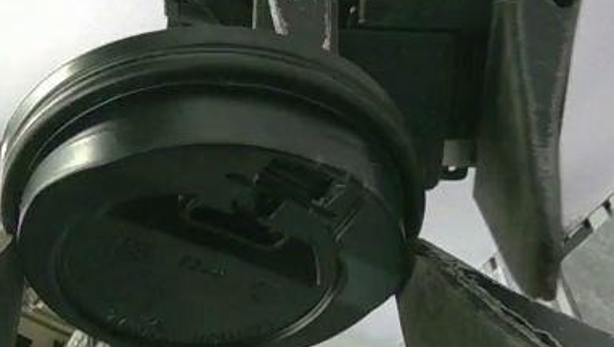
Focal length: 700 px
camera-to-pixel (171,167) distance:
11.9 cm.
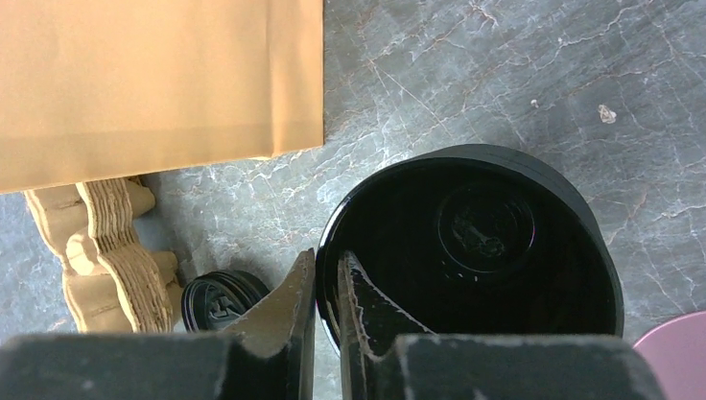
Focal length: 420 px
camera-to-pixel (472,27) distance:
23.9 cm.
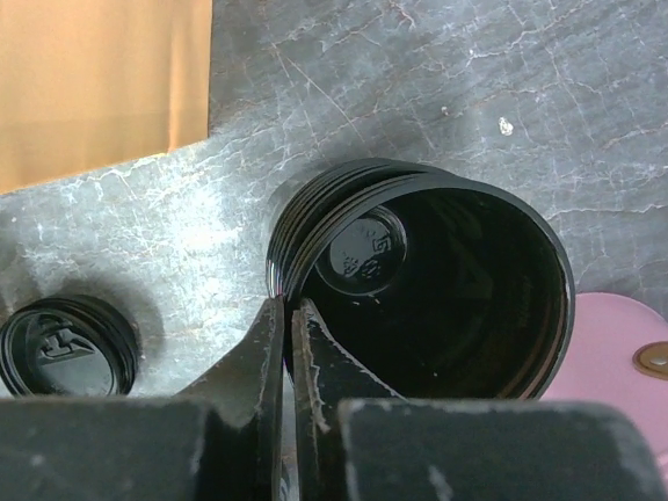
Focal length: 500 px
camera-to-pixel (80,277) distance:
33.2 cm.
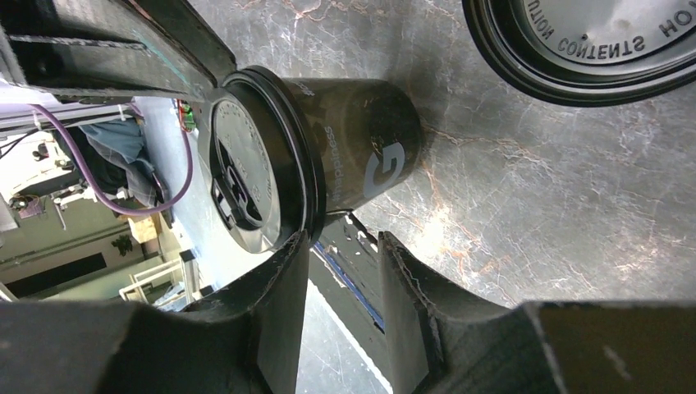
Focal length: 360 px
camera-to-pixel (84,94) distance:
16.4 cm.
